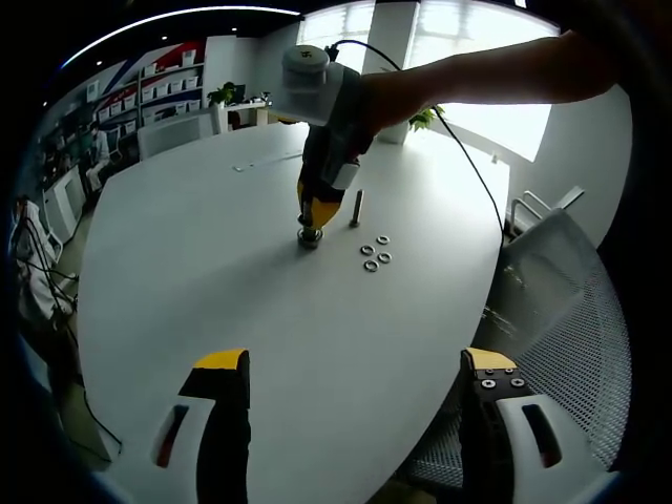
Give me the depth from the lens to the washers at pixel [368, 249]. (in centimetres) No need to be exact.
Approximately 31 cm.
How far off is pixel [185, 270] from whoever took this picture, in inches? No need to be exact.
Approximately 9 in.
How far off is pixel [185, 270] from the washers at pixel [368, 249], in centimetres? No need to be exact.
Approximately 25 cm.
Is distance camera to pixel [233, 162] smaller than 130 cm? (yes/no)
Yes.
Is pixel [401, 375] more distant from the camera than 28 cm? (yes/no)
No.
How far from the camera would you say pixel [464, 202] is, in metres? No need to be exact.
Approximately 0.52 m.
